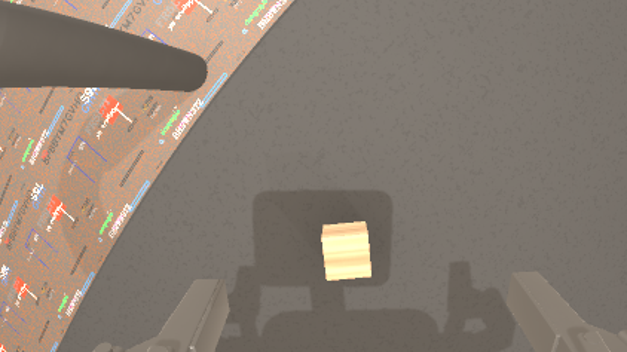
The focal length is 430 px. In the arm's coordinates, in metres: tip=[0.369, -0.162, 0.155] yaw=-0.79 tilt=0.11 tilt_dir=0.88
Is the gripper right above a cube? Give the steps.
Cube: pixel (346, 251)
Spot straight below the gripper: (362, 237)
Gap right in the image ≈ -0.007 m
Gap up in the image ≈ -0.007 m
Image right, in the arm's axes = (cos(yaw), sin(yaw)) = (cos(-0.79), sin(-0.79)) = (0.704, -0.710)
Image up, in the arm's axes = (-sin(yaw), cos(yaw)) = (0.710, 0.704)
Move = gap right × image right + gap up × image up = -0.007 × (0.704, -0.710) + (-0.007) × (0.710, 0.704) = (-0.010, 0.000) m
New position = tip + move = (0.369, -0.162) + (-0.010, 0.000) = (0.359, -0.162) m
Distance to move = √((-0.010)² + 0.000²) = 0.010 m
Lined up (within 0.02 m)? 0.010 < 0.02, so yes
